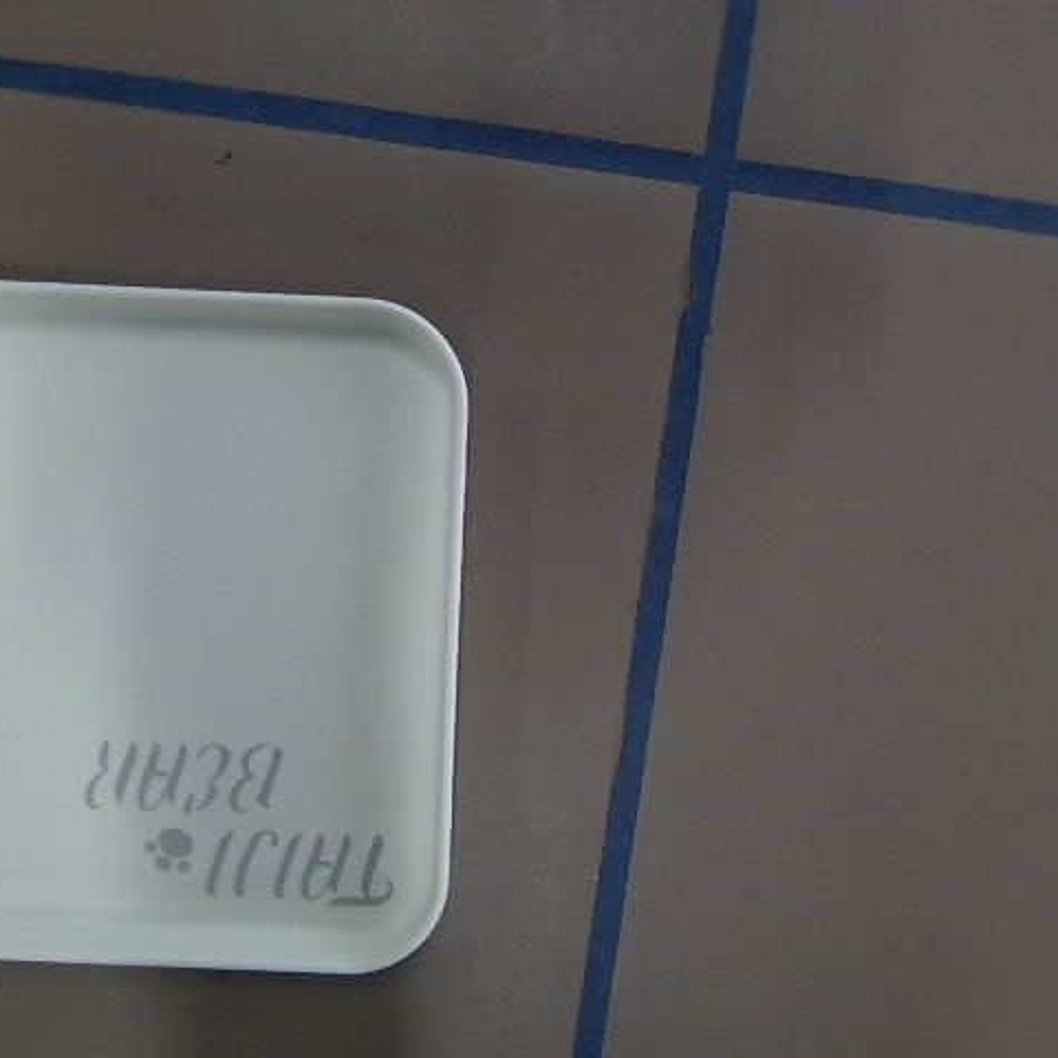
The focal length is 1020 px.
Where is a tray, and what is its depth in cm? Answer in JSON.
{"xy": [155, 519], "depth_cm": 33.9}
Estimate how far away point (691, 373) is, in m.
0.34
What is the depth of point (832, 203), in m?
0.34
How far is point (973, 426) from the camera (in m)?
0.34
